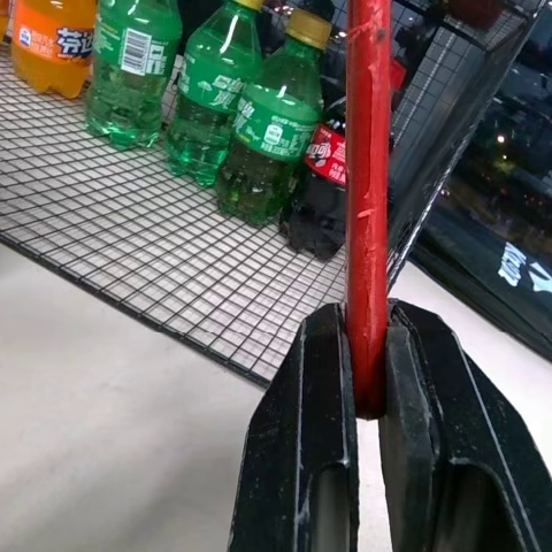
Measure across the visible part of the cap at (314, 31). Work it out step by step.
Physical size ≈ 2.8 cm
Endpoints: (290, 19), (328, 38)
Apparent size = √((328 − 290)² + (38 − 19)²) = 42 px
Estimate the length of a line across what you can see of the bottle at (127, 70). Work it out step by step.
Physical size ≈ 5.4 cm
Endpoints: (94, 66), (169, 77)
Apparent size = √((169 − 94)² + (77 − 66)²) = 76 px
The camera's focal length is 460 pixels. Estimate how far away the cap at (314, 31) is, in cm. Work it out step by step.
Distance = focal length × physical size ÷ apparent size = 460 × 2.8 ÷ 42 = 30.7 cm
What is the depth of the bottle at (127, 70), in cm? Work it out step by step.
Distance = focal length × physical size ÷ apparent size = 460 × 5.4 ÷ 76 = 32.7 cm
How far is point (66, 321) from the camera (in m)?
0.20
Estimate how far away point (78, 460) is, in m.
0.15
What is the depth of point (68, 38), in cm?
36.7
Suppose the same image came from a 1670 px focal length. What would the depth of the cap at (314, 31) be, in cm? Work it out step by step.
Distance = focal length × physical size ÷ apparent size = 1670 × 2.8 ÷ 42 = 111.3 cm
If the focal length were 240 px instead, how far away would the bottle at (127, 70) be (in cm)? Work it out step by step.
Distance = focal length × physical size ÷ apparent size = 240 × 5.4 ÷ 76 = 17.1 cm
